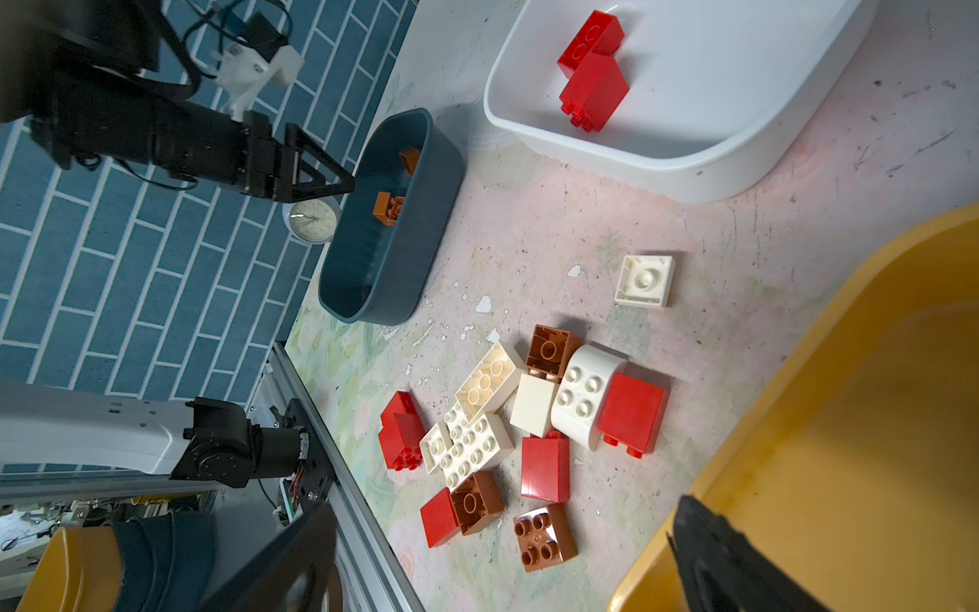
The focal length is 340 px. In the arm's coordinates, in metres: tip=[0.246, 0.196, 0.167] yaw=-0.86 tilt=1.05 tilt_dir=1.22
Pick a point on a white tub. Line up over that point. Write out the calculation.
White tub: at (732, 69)
Spot straight below the gripper: (663, 490)
Gap right in the picture ≈ 0.094 m
Gap up in the picture ≈ 0.249 m
Picture right, in the arm's axes = (cos(yaw), sin(yaw)) = (cos(-0.86), sin(-0.86)) = (0.652, -0.758)
Picture up, in the arm's axes = (-sin(yaw), cos(yaw)) = (0.758, 0.652)
Move = gap right × picture right + gap up × picture up = 0.094 × (0.652, -0.758) + 0.249 × (0.758, 0.652) = (0.250, 0.091) m
New position = tip + move = (0.246, 0.196) + (0.250, 0.091) = (0.496, 0.287) m
Length of the move = √(0.250² + 0.091²) = 0.266 m
Lined up before moving (within 0.02 m)? 0.266 ≥ 0.02, so no
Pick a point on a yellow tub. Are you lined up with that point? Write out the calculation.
Yellow tub: at (841, 475)
Spot straight below the gripper: (663, 490)
Gap right in the picture ≈ 0.081 m
Gap up in the picture ≈ 0.008 m
Picture right, in the arm's axes = (cos(yaw), sin(yaw)) = (cos(-0.86), sin(-0.86)) = (0.652, -0.758)
Picture up, in the arm's axes = (-sin(yaw), cos(yaw)) = (0.758, 0.652)
Move = gap right × picture right + gap up × picture up = 0.081 × (0.652, -0.758) + 0.008 × (0.758, 0.652) = (0.059, -0.056) m
New position = tip + move = (0.246, 0.196) + (0.059, -0.056) = (0.305, 0.140) m
Length of the move = √(0.059² + (-0.056)²) = 0.081 m
Lined up (within 0.02 m)? 0.081 ≥ 0.02, so no
